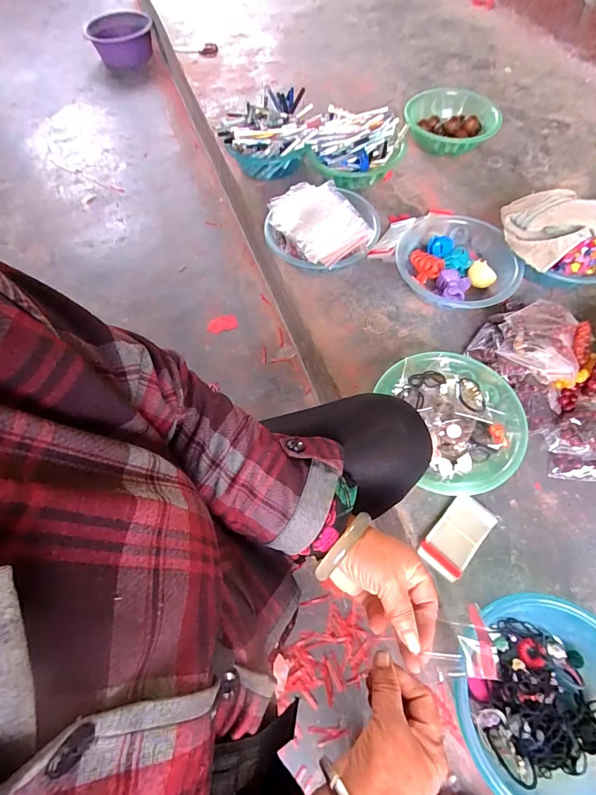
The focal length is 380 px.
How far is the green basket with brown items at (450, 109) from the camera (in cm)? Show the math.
Endpoints: (404, 121), (502, 121)
Actual span ≈ 25.4 cm
Span in pixels = 502 − 404 = 98 px
Distance from the camera = focal length × actual span ÷ span in pixels = 380 × 25.4 ÷ 98 = 98.5 cm
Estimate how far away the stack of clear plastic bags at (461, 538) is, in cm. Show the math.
Endpoints: (482, 506), (433, 569)
Actual span ≈ 12.3 cm
Span in pixels = √((482 − 433)² + (569 − 506)²) = 80 px
Distance from the camera = focal length × actual span ÷ span in pixels = 380 × 12.3 ÷ 80 = 58.4 cm
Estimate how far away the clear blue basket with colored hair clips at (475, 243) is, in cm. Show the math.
Endpoints: (395, 262), (522, 262)
Actual span ≈ 26.1 cm
Span in pixels = 522 − 395 = 127 px
Distance from the camera = focal length × actual span ÷ span in pixels = 380 × 26.1 ÷ 127 = 78.1 cm
